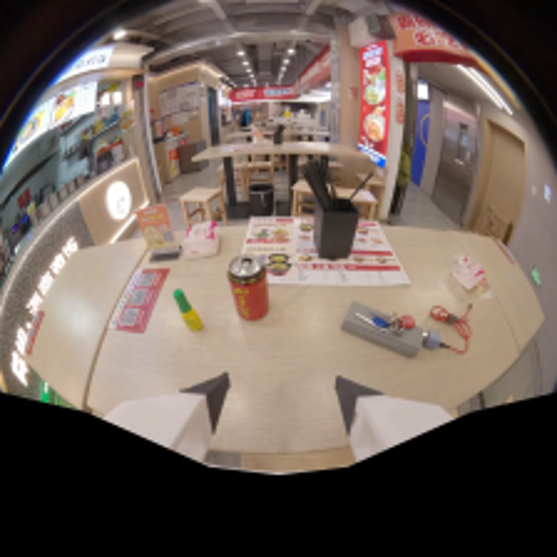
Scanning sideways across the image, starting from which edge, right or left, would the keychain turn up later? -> left
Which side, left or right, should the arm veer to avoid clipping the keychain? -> left
